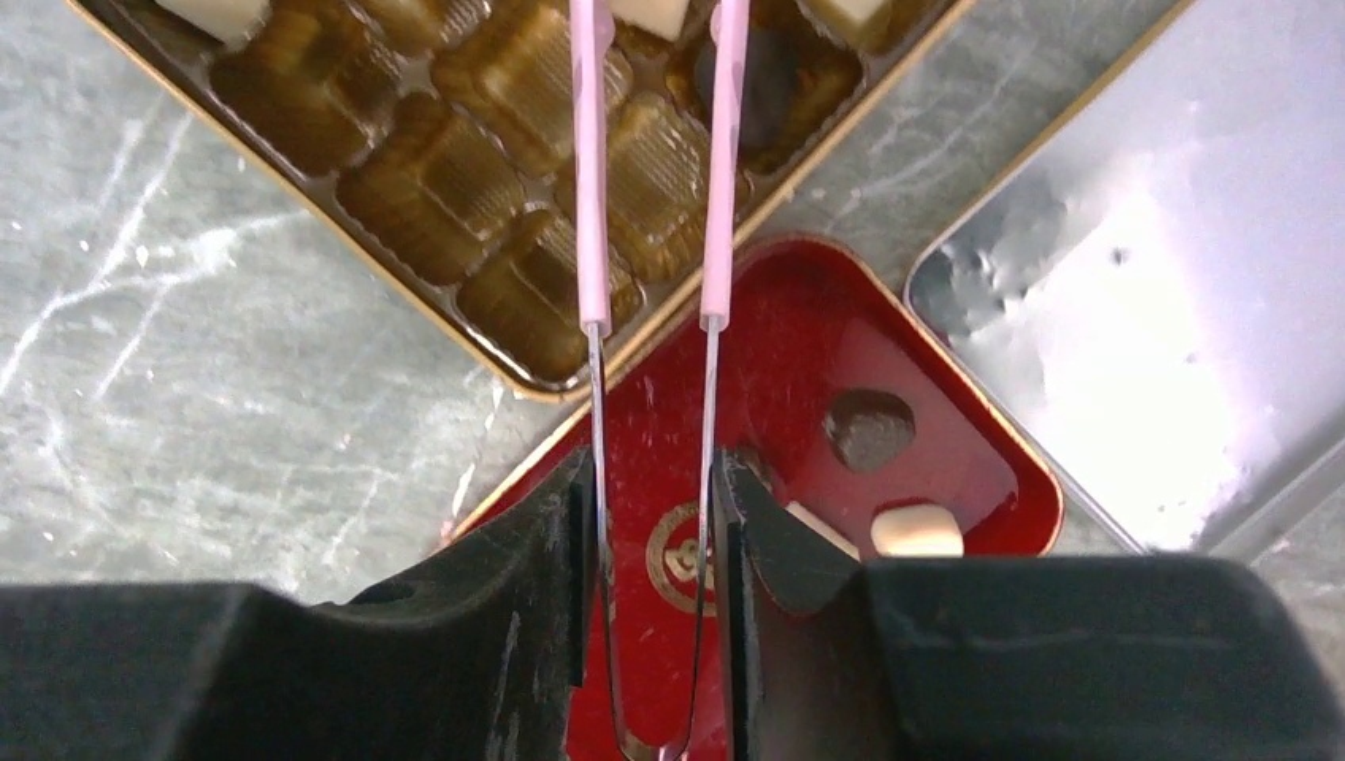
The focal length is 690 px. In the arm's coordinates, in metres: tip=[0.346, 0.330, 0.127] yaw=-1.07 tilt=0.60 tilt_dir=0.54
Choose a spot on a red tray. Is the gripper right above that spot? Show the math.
Red tray: at (823, 340)
Where the gripper would land: (678, 346)
Offset right in the image ≈ 0.054 m
Offset up in the image ≈ 0.002 m
Image right, in the arm's axes = (cos(yaw), sin(yaw)) = (cos(-1.07), sin(-1.07)) = (0.480, -0.877)
Image up, in the arm's axes = (-sin(yaw), cos(yaw)) = (0.877, 0.480)
Move = offset right * image right + offset up * image up = 0.054 * (0.480, -0.877) + 0.002 * (0.877, 0.480) = (0.028, -0.046) m
Goal = tip + move = (0.346, 0.330) + (0.028, -0.046) = (0.374, 0.284) m
Distance to move = sqrt(0.028^2 + (-0.046)^2) = 0.054 m
Lined up (within 0.02 m)? 0.054 >= 0.02, so no
